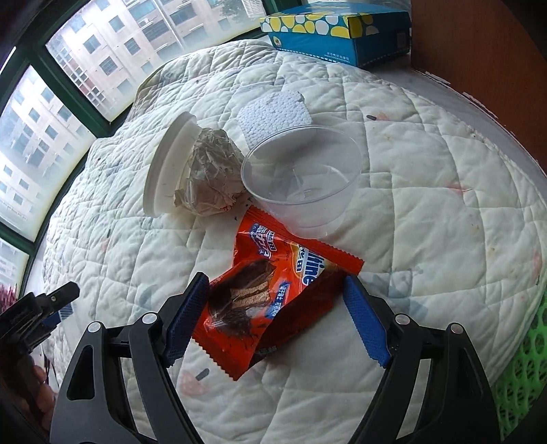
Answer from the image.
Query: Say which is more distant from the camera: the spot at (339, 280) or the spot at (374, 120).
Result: the spot at (374, 120)
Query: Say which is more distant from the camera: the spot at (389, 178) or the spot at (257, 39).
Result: the spot at (257, 39)
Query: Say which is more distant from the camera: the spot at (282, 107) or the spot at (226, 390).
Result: the spot at (282, 107)
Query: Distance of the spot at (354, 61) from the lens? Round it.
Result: 21 cm
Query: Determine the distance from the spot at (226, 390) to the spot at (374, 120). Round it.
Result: 25 cm
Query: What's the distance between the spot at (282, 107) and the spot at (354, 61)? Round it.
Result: 15 cm
